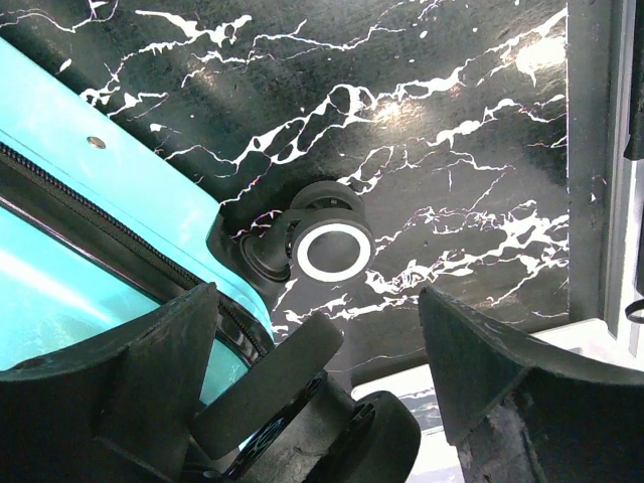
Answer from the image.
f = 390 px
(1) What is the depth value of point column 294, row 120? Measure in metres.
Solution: About 0.25 m from the camera.
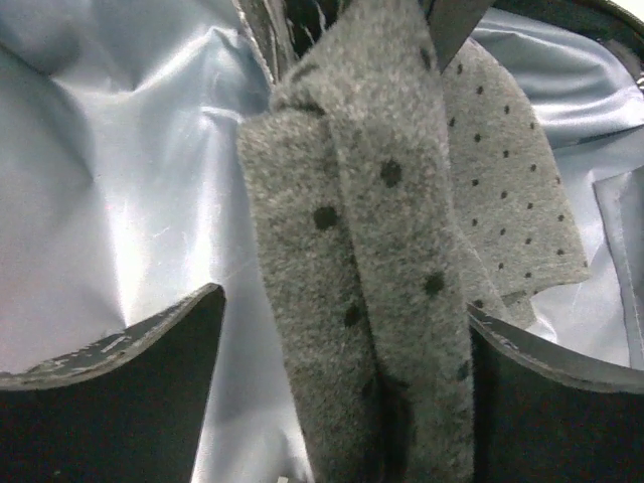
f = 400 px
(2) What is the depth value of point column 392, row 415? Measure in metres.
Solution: About 0.09 m from the camera.
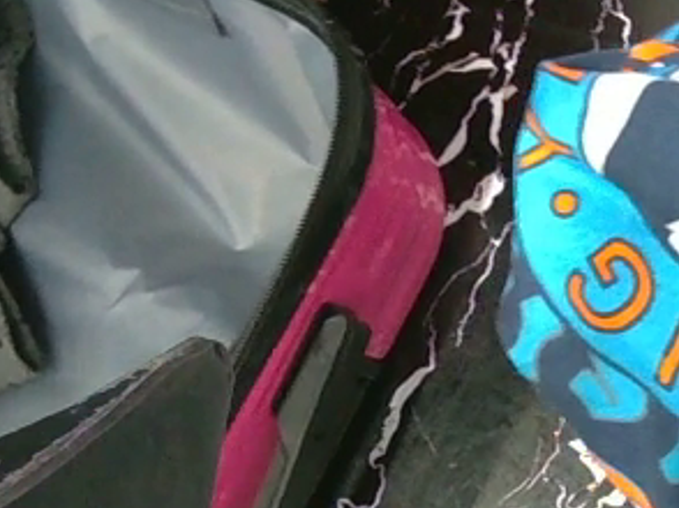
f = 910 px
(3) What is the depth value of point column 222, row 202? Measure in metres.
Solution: About 0.46 m from the camera.
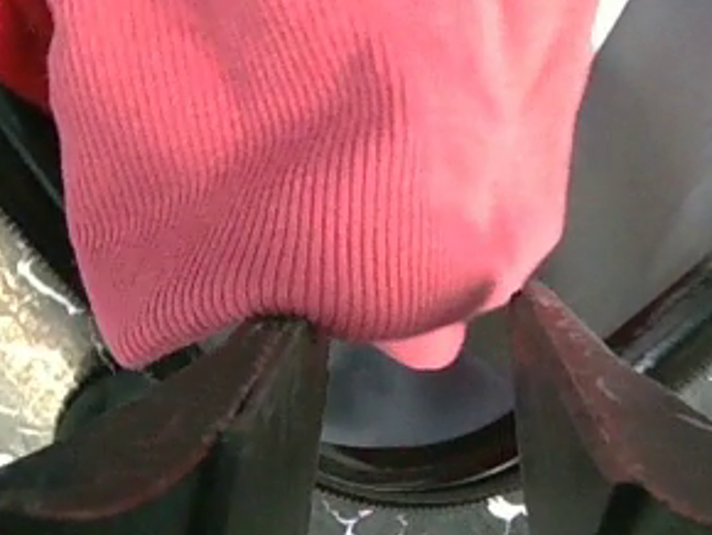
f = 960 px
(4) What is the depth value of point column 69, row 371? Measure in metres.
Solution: About 0.30 m from the camera.
